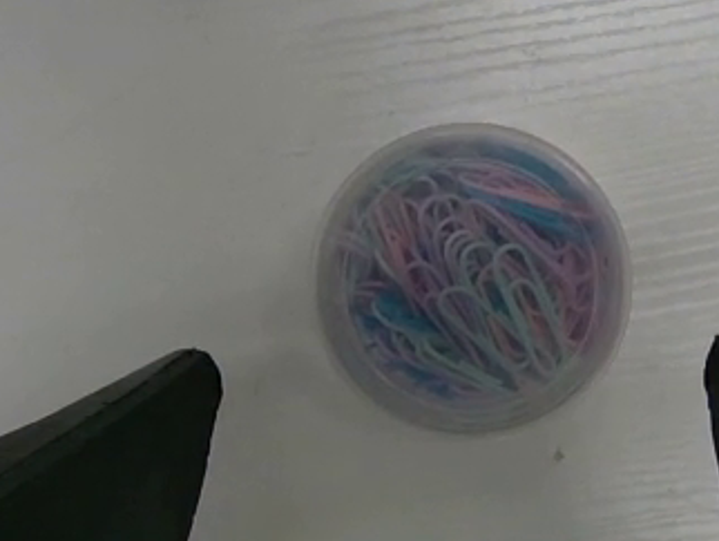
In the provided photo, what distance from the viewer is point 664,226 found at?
7.98 inches

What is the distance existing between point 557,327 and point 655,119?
0.055m

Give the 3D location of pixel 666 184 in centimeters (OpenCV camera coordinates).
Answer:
(7.3, -2.0, 20.1)

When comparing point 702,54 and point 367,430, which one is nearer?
point 702,54

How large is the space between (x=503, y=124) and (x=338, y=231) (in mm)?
47

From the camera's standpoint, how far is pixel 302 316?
21.9cm

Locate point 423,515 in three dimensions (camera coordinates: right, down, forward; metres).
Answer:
(0.016, 0.061, 0.221)

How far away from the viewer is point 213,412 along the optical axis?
0.153 meters

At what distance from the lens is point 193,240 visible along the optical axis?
22.1 centimetres

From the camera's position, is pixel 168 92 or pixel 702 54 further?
pixel 168 92

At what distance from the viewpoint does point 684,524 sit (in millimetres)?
211

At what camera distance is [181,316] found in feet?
0.734

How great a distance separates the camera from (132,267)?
8.82 inches

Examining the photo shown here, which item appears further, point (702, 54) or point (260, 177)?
point (260, 177)

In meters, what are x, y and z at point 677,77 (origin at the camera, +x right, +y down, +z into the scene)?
(0.074, -0.045, 0.198)

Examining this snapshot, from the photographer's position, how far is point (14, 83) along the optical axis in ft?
0.730

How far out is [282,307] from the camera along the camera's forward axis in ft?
0.721

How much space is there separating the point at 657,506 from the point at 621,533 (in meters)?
0.011

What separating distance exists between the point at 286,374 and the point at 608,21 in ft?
0.376

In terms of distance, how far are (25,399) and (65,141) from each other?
0.212 feet

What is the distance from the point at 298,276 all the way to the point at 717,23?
116 millimetres
